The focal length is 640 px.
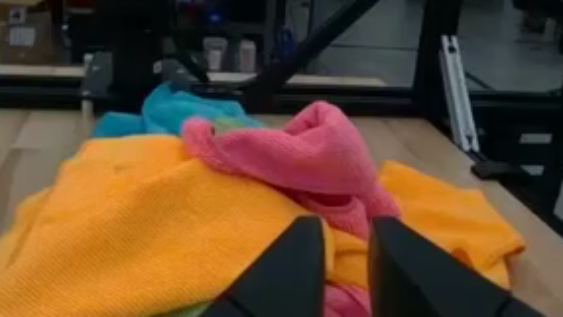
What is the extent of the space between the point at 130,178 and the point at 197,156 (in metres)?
0.041

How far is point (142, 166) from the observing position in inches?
14.41

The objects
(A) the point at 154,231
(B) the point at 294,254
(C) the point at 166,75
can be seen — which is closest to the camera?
(B) the point at 294,254

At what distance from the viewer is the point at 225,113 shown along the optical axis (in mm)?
663

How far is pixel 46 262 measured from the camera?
30.6 cm

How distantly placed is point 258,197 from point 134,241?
0.075m

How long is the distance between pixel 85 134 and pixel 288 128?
35.3 centimetres

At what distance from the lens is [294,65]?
81.0 cm

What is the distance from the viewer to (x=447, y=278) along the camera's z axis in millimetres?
80

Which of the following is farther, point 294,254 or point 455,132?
point 455,132

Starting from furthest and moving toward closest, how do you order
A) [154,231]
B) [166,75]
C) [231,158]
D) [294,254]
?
[166,75]
[231,158]
[154,231]
[294,254]

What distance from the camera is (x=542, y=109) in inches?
32.92

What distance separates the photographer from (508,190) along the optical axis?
65.4cm

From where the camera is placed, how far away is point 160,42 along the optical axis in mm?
718

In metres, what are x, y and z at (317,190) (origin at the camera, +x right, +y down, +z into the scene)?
(0.022, 0.019, 0.383)

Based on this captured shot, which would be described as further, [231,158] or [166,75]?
[166,75]

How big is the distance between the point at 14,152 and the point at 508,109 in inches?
23.28

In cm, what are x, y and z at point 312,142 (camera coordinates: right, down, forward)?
(1.8, -0.9, 37.5)

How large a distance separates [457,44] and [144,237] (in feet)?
1.943

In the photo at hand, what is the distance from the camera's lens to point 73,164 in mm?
385

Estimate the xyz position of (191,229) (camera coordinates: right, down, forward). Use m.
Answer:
(-0.046, 0.037, 0.334)

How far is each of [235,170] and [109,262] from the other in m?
0.092
